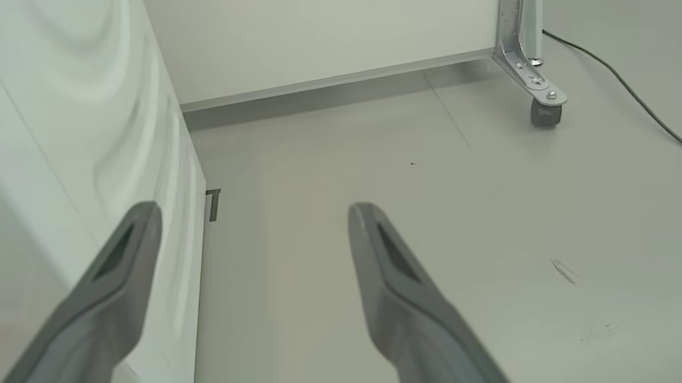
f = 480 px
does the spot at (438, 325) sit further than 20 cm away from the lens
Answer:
nope
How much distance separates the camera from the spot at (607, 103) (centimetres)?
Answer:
about 85.4 cm
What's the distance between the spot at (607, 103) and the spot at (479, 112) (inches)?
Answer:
about 7.4 in
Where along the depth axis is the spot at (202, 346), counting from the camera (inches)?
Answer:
about 21.9 in
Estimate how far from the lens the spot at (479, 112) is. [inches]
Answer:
about 34.3 in
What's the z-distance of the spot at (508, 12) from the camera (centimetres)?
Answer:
about 85.5 cm
